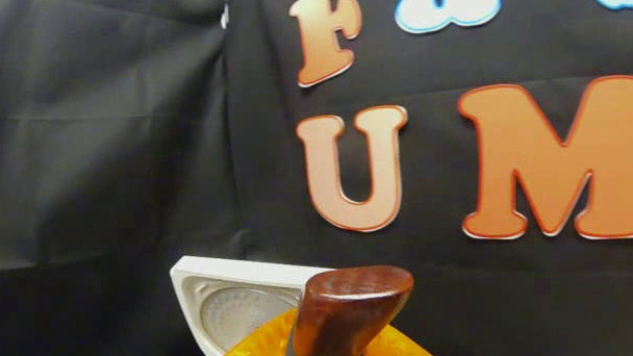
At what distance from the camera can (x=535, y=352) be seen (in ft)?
1.522

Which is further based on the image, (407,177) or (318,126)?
(318,126)

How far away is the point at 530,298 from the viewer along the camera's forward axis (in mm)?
489

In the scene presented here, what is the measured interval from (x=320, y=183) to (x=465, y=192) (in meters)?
0.362

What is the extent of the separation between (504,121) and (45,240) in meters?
1.073

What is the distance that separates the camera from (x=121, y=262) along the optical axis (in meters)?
0.811

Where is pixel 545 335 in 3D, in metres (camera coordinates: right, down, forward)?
(0.429, 0.349, 0.457)

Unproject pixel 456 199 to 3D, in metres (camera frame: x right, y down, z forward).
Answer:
(0.266, 0.049, 0.595)

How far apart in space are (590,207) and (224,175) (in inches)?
39.96

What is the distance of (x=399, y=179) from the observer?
676mm

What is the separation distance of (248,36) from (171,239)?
31.09 inches

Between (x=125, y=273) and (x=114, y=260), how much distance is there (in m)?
0.055

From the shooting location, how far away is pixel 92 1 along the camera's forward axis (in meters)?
0.739

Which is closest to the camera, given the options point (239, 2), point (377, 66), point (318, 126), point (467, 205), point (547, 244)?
point (547, 244)

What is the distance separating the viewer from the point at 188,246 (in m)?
0.993

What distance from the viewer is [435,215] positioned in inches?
24.63

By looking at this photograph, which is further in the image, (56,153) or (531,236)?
(56,153)

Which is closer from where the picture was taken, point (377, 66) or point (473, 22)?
point (473, 22)

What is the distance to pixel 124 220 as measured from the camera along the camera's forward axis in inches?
32.62

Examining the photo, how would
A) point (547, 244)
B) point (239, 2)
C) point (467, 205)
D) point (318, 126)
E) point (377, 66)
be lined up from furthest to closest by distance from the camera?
point (239, 2) → point (318, 126) → point (377, 66) → point (467, 205) → point (547, 244)

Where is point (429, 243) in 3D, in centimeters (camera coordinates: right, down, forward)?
(22.8, 15.2, 64.0)

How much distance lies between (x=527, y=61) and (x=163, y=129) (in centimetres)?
98.4

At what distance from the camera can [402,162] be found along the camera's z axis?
66.8cm
